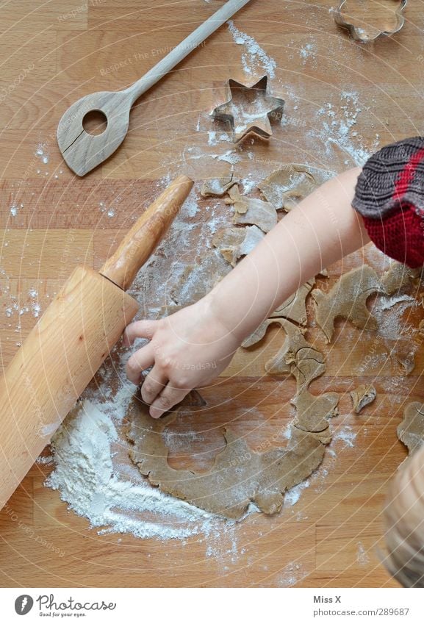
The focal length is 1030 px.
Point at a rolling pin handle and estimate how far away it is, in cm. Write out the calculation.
Position in the image: (145, 234)
Edge pixels: (112, 280), (187, 177)
Span in pixels = sqrt((187 - 112)^2 + (280 - 177)^2) = 127 px
True span ≈ 10.5 cm
Depth = focal length * true span / span in pixels = 1030 * 10.5 / 127 = 85.2 cm
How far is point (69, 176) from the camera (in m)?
0.91
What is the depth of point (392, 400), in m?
0.90
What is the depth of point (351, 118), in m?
0.92
